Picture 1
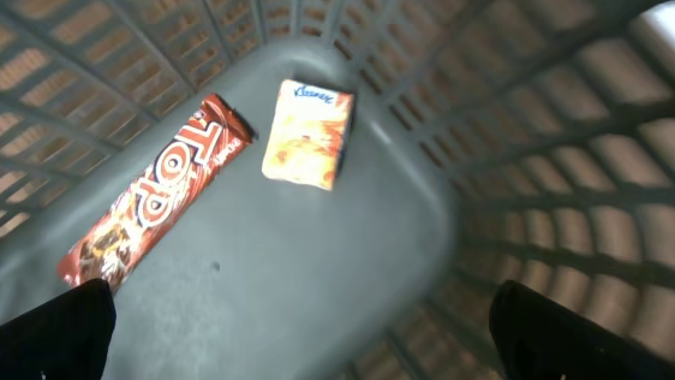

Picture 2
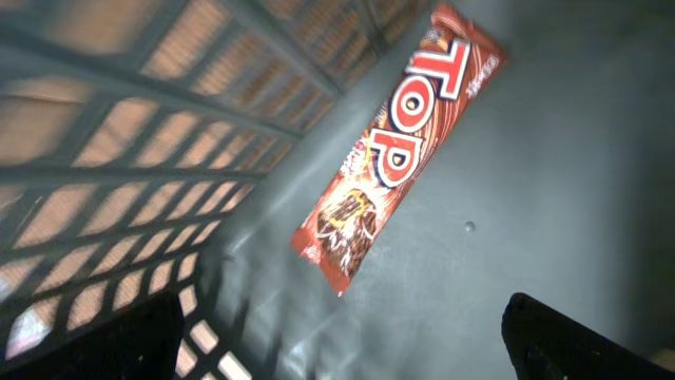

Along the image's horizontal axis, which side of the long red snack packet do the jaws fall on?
left
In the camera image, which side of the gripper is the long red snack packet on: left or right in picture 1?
left
